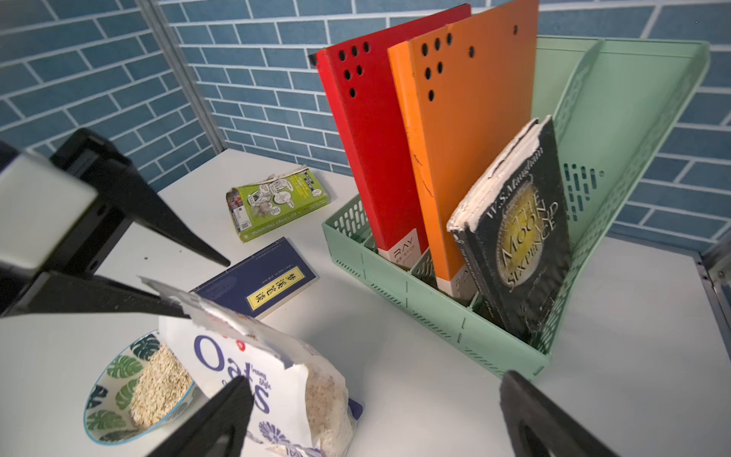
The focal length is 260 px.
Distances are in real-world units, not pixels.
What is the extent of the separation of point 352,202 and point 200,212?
1.323 feet

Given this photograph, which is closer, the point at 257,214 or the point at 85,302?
the point at 85,302

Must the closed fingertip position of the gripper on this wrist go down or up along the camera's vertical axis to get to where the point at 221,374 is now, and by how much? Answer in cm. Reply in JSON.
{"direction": "down", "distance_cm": 5.3}

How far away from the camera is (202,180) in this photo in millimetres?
710

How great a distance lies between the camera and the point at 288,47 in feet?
1.783

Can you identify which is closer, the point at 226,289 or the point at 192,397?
the point at 192,397

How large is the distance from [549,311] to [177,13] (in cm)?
97.4

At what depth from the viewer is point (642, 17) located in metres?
0.309

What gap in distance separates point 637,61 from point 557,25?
0.116m

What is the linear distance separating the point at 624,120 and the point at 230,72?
80.2cm

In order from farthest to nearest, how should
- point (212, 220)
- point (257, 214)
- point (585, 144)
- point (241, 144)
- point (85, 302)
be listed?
point (241, 144) → point (212, 220) → point (257, 214) → point (585, 144) → point (85, 302)

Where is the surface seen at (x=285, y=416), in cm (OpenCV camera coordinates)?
(-5.9, 11.9, 18.2)

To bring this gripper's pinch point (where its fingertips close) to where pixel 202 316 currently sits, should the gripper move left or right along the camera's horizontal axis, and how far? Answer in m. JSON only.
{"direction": "left", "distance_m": 0.110}

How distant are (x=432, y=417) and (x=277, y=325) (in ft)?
0.810

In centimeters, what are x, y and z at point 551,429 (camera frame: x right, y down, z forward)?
(4.8, 4.7, 6.8)

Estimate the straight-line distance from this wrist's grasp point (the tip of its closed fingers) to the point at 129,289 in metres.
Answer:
0.155

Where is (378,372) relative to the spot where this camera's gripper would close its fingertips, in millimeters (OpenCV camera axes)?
(11, 116, 243)

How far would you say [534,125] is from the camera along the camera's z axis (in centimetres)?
26.1

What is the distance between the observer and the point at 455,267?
30.4cm

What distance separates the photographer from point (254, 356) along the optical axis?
17.6 cm

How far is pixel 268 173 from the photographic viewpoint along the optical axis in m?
0.715

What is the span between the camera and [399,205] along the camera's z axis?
338 millimetres

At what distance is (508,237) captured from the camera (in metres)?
0.258

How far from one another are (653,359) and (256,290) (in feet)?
1.850

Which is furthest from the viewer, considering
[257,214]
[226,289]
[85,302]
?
[257,214]

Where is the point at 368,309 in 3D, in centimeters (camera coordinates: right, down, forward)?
(-0.1, 10.5, 40.3)
